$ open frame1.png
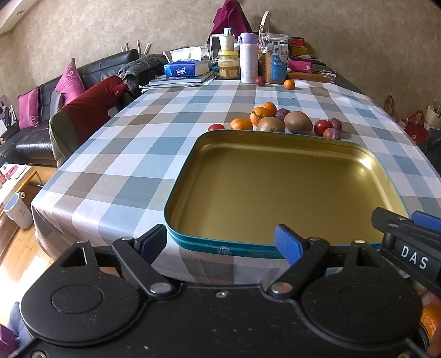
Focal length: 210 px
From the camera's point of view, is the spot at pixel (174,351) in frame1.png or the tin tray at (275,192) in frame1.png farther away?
The tin tray at (275,192) in frame1.png sits farther back.

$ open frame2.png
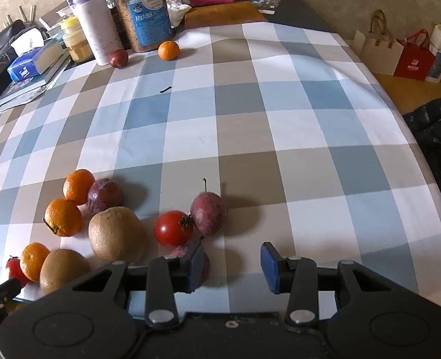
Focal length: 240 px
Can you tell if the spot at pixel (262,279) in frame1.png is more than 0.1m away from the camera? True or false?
true

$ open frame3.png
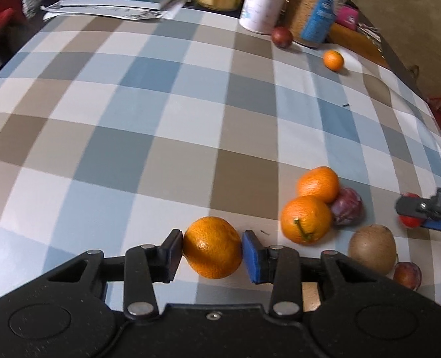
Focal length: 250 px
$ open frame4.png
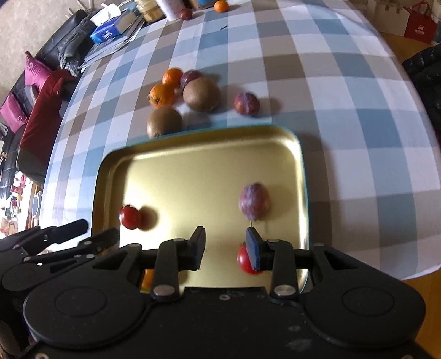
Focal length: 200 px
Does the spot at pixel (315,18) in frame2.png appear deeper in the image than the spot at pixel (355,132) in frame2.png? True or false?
true

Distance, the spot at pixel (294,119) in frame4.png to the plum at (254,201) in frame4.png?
I get 0.132m.

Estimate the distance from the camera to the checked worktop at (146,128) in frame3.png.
It's roughly 0.237m from the lens.

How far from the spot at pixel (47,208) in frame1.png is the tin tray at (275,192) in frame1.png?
roughly 0.400m

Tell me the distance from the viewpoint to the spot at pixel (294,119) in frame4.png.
The spot at pixel (294,119) in frame4.png sits about 0.262m away.

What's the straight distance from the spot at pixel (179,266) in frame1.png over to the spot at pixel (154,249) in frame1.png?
Close to 0.147m.

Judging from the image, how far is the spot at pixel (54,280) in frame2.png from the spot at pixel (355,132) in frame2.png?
The distance is about 0.366m.

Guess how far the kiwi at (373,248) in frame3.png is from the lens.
It's roughly 0.179m from the lens.

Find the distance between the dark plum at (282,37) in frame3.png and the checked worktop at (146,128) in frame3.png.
Just about 0.276m.

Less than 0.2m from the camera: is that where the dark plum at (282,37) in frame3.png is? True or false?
false

